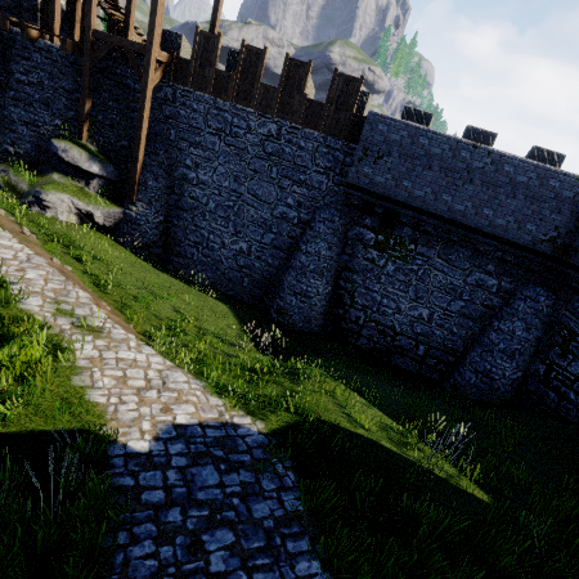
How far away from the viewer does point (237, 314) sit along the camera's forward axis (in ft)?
56.0

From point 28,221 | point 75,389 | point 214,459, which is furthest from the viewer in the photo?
point 28,221

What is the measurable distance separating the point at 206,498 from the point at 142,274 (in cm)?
1234

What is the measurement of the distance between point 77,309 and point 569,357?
15186 millimetres

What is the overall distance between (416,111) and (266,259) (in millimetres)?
9238

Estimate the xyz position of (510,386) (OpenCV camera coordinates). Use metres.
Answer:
(8.07, 3.55, 14.39)

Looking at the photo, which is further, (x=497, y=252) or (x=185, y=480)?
(x=497, y=252)

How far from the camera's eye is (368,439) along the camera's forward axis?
8.41m

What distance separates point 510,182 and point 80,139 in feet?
58.2

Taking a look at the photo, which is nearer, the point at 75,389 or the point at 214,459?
the point at 214,459

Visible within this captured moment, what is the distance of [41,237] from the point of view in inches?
591

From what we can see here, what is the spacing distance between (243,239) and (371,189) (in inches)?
243

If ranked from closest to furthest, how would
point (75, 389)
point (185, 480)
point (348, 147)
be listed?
point (185, 480) < point (75, 389) < point (348, 147)

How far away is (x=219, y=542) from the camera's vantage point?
532cm

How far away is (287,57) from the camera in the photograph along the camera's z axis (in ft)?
53.5

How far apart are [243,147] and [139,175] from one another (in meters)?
4.82

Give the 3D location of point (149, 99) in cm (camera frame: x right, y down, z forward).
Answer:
(-562, -764, 1781)

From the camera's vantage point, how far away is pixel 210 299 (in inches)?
688

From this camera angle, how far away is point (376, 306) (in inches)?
679

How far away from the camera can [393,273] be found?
16.7 meters

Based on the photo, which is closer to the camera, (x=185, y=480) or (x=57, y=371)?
(x=185, y=480)

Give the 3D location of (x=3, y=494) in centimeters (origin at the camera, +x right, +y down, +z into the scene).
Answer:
(-362, 260, 520)

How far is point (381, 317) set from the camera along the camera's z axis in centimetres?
1726
